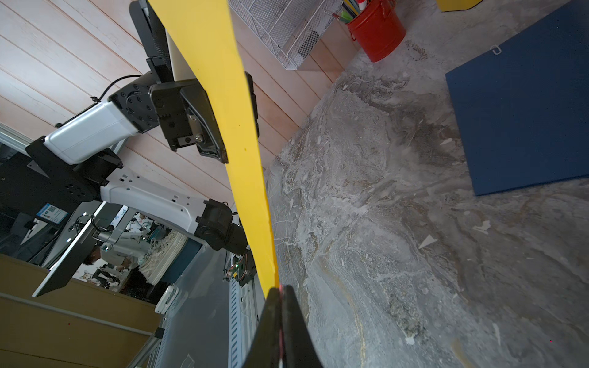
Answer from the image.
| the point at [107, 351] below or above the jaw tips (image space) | below |
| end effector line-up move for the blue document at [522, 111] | 27.5 centimeters right / 4.9 centimeters up |
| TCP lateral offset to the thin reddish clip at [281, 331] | 0.1 centimeters left |
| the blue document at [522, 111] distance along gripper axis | 18.5 centimeters |
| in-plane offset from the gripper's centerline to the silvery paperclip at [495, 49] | 29.9 centimeters right / 11.4 centimeters up |
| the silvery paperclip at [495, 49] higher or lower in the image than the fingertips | higher |
